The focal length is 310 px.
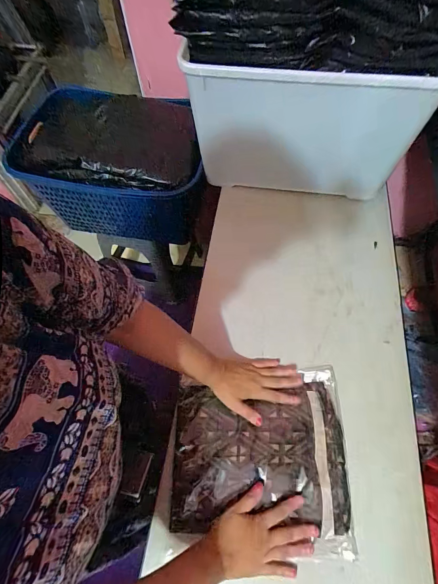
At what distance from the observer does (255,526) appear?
498 mm

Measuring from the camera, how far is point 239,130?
0.704 metres

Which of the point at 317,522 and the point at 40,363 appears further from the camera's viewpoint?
the point at 317,522

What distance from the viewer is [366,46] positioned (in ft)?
1.864

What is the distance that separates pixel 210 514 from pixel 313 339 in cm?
38.0

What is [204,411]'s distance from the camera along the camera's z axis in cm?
59.2

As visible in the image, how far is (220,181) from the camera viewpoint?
0.839m

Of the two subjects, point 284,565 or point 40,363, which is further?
point 284,565

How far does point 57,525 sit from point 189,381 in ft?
1.205

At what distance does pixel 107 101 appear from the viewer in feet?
3.120

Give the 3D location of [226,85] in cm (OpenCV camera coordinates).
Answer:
(1.5, -39.9, 59.5)

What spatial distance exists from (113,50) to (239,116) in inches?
81.25

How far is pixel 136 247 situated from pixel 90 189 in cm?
30.3

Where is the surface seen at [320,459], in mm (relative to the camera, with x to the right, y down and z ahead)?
(179, 292, 553)

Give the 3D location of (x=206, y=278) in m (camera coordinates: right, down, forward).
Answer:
(-0.039, -0.043, 0.984)

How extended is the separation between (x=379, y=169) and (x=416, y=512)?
69.6 cm

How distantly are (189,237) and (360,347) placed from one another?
62.8 centimetres

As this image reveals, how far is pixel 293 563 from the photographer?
498mm

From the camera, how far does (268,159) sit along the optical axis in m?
0.768

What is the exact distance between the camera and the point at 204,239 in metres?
1.045

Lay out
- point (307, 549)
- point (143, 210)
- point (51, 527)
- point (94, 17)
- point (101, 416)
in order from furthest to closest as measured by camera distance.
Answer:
point (94, 17), point (143, 210), point (307, 549), point (101, 416), point (51, 527)

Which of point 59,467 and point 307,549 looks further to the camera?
point 307,549

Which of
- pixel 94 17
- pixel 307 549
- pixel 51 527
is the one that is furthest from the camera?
pixel 94 17
